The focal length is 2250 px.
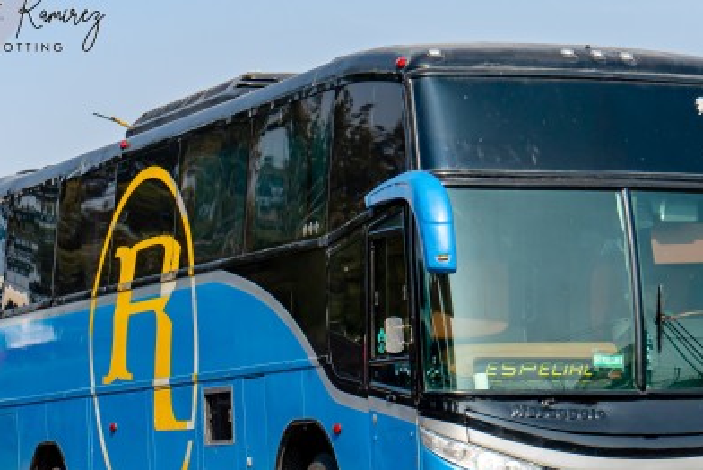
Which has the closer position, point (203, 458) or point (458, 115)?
point (458, 115)

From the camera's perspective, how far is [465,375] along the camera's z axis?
1395 cm

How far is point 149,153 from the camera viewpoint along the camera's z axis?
1957 cm

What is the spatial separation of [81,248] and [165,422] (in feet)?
9.09

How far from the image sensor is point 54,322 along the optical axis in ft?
70.3

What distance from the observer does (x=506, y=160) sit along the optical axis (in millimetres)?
14504

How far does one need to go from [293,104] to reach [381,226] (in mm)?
2168

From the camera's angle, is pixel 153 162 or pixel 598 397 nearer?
pixel 598 397

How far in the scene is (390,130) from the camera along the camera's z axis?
14955 millimetres

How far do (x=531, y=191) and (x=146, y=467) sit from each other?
5.96m

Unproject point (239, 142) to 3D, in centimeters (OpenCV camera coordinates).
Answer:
(-87, -72, 1759)

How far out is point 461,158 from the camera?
14.4m

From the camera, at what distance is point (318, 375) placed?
51.5 feet

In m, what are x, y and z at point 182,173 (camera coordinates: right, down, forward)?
(-1.40, -0.51, 18.76)

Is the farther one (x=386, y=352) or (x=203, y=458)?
(x=203, y=458)

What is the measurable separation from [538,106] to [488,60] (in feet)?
1.52

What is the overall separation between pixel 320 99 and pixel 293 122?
20.0 inches

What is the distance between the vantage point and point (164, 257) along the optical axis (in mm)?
18844

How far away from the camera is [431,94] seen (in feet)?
48.1

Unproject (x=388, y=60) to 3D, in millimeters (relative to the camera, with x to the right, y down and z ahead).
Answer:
(246, -1168, 15083)

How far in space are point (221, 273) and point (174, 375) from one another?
1.29 metres
